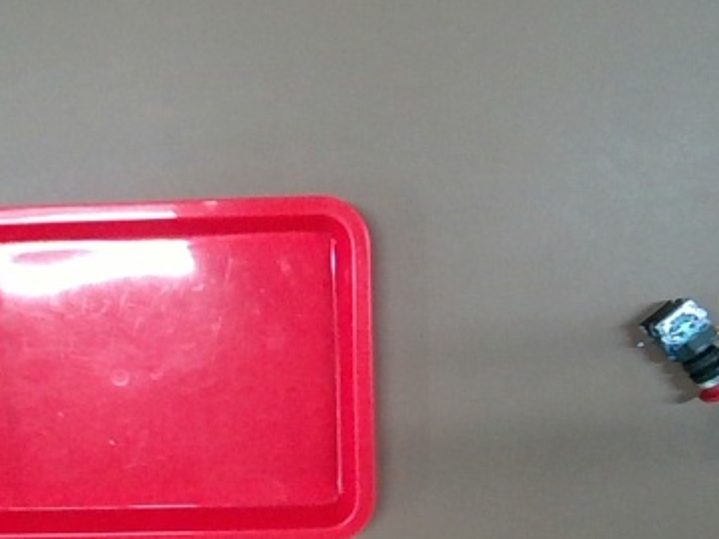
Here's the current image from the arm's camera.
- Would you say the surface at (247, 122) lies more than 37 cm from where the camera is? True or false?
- true
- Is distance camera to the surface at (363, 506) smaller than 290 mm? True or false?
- false
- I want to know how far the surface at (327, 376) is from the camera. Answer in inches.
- I'd say 23.8 in.
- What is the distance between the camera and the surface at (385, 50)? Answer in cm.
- It's 62.0 cm away.
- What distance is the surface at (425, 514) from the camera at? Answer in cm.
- Its depth is about 61.2 cm.
